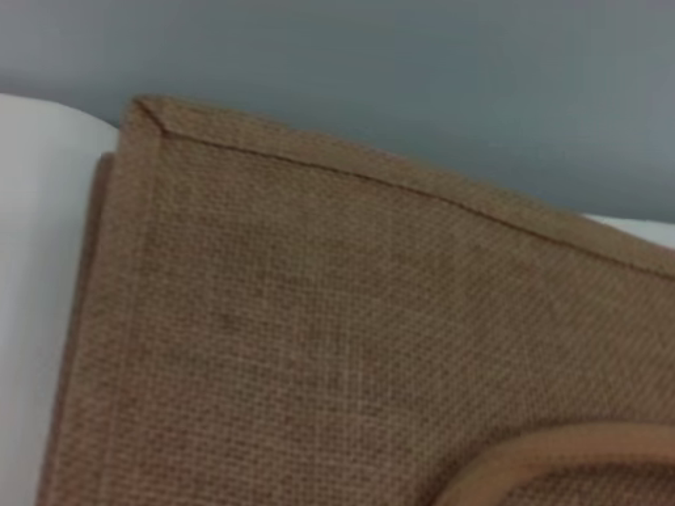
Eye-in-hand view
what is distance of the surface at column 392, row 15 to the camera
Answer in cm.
The depth is 32.1 cm.
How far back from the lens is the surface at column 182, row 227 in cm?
The depth is 29.0 cm.
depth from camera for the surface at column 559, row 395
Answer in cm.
The camera is 31.4 cm from the surface at column 559, row 395.
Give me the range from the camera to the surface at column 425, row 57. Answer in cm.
Depth: 33.7 cm.
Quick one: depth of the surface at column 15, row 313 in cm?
Depth: 27.1 cm.
